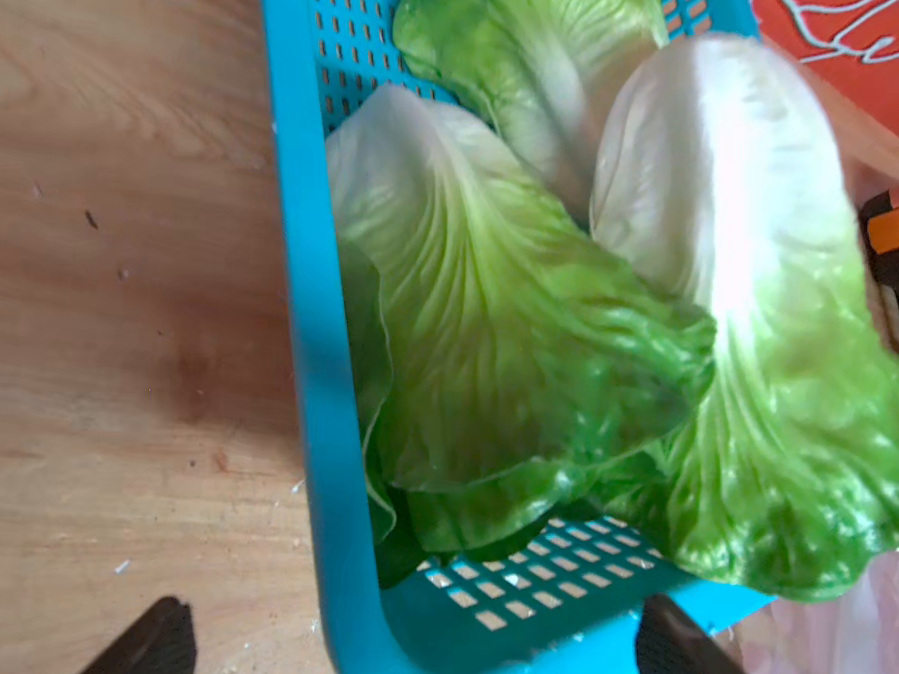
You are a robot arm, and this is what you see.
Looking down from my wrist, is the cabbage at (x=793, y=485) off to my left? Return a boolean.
False
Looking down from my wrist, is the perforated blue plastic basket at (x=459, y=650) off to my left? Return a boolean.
False
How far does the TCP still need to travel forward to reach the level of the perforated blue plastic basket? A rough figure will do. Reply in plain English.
Looks like 1in.
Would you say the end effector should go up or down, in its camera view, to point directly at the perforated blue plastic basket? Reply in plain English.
Nudge it down.
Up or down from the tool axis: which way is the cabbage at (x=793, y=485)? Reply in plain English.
Move down.
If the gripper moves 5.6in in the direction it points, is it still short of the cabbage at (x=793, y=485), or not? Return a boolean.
False
